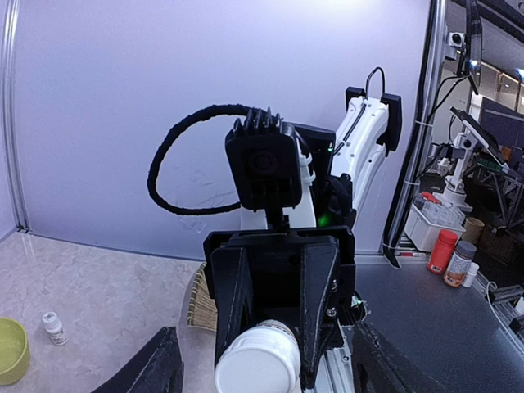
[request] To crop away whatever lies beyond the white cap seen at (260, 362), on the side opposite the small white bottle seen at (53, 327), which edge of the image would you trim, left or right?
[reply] right
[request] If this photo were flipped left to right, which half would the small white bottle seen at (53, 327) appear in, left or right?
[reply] right
